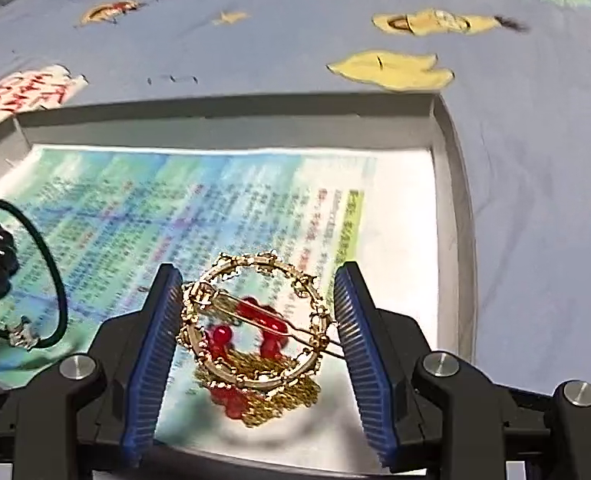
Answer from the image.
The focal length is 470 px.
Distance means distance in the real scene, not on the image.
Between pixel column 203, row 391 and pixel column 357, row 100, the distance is 6.4 inches.
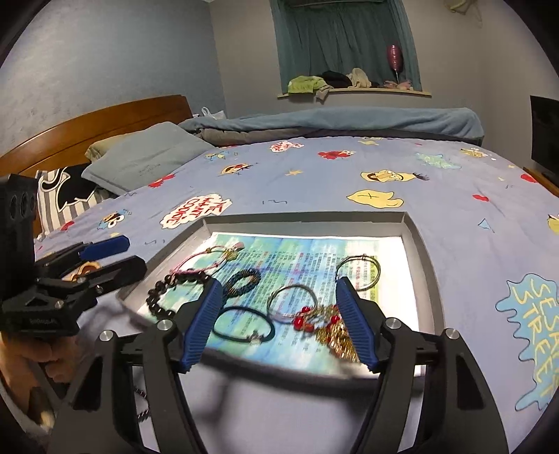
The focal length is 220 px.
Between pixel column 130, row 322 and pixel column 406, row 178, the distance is 21.4 inches.
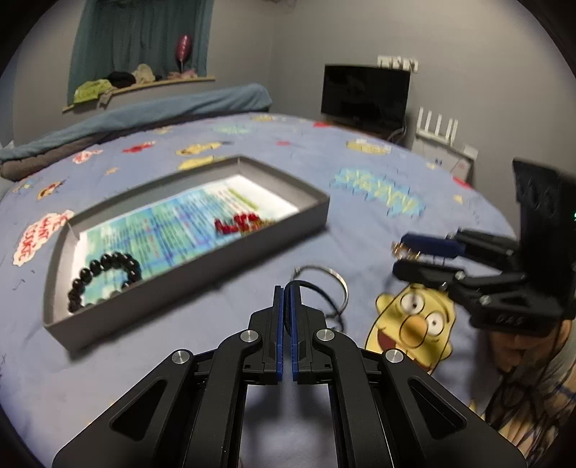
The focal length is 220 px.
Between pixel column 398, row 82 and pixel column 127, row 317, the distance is 62.3 inches.
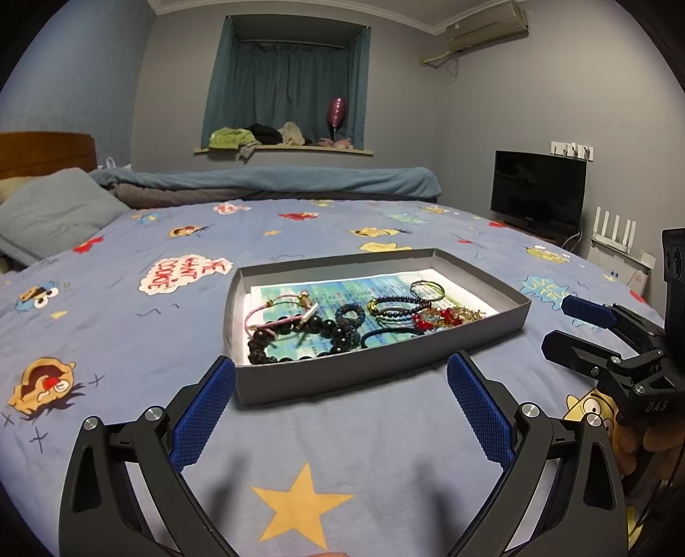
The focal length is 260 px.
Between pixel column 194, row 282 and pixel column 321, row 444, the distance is 11.6 inches.
